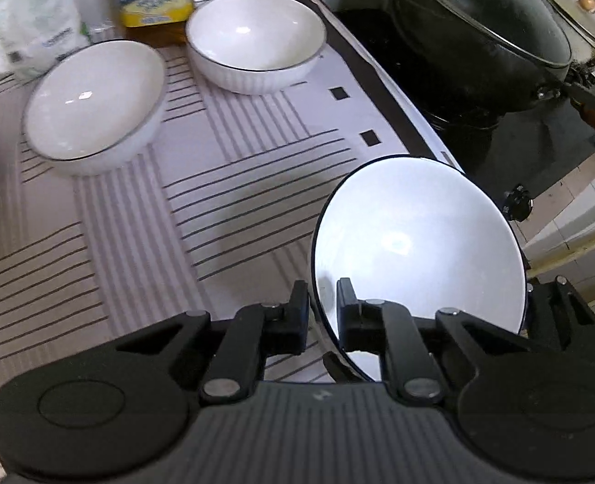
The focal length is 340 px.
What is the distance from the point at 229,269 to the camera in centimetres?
20.3

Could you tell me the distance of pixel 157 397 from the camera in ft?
0.192

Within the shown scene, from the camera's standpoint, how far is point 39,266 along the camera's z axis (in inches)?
7.18

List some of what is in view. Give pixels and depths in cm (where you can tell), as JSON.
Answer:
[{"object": "lidded black wok", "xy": [477, 30]}, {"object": "striped mat", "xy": [224, 182], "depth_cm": 22.9}]

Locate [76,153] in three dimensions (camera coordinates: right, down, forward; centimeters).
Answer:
(-17.5, -6.7, 22.1)

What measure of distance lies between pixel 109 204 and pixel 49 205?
5.3 centimetres

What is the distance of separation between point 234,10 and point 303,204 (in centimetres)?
20.9

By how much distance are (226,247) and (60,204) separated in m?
0.133

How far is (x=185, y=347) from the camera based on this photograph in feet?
0.253

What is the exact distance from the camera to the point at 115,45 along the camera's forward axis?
0.737 ft

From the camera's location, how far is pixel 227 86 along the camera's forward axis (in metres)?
0.263

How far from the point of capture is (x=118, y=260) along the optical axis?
0.641ft

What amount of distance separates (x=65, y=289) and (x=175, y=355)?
16.3 cm

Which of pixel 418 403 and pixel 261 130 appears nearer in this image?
pixel 418 403

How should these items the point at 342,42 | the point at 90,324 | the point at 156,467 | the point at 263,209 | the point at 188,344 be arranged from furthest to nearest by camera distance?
the point at 342,42
the point at 263,209
the point at 90,324
the point at 188,344
the point at 156,467

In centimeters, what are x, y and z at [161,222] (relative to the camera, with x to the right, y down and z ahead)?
(-8.9, -1.2, 21.0)

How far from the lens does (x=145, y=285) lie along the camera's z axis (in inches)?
7.53
